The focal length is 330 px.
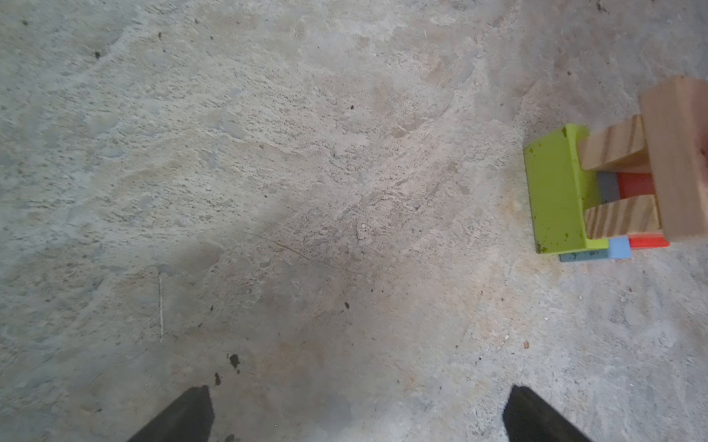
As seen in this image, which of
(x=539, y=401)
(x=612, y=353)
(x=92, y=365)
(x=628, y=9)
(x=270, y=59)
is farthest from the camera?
(x=628, y=9)

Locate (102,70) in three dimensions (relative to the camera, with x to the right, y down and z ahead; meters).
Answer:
(-0.105, -0.059, 0.137)

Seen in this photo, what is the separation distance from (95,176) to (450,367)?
0.172 m

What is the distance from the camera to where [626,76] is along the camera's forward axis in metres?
0.232

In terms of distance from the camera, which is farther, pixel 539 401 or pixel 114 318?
pixel 114 318

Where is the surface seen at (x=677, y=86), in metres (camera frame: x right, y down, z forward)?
(0.125, -0.049, 0.123)

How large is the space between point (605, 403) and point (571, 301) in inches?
2.11

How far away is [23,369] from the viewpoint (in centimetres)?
11.4

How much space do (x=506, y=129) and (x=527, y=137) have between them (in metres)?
0.015

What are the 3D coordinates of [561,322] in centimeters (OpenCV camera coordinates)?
(11.5, 5.3, 17.8)

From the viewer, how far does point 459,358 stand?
158 millimetres

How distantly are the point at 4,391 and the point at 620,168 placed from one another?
263 mm

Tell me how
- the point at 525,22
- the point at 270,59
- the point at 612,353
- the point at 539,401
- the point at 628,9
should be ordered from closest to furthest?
the point at 539,401 < the point at 270,59 < the point at 612,353 < the point at 525,22 < the point at 628,9

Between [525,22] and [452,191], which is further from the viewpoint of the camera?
[525,22]

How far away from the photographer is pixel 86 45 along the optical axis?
0.450 feet

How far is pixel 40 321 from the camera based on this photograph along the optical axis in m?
0.117

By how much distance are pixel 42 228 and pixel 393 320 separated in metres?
0.143

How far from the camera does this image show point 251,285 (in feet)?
0.453

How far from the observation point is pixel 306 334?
0.141m

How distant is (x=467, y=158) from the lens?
7.08 inches

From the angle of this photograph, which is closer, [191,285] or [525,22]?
[191,285]

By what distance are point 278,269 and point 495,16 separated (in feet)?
0.653

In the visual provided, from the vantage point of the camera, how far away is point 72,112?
132mm
